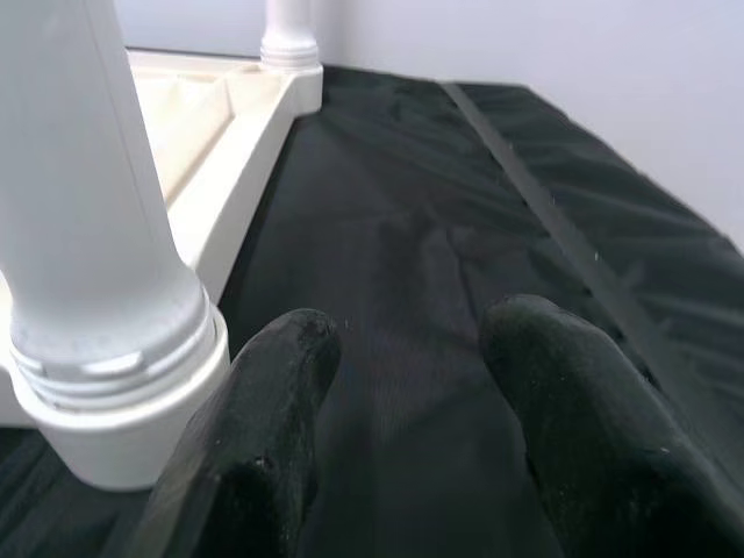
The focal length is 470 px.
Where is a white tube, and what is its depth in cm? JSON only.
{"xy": [287, 45], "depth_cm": 41.3}
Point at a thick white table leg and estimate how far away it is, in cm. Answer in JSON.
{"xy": [120, 336], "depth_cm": 11.2}
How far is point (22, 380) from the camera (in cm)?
12.0
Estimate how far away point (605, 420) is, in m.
0.060
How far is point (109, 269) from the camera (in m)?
0.105
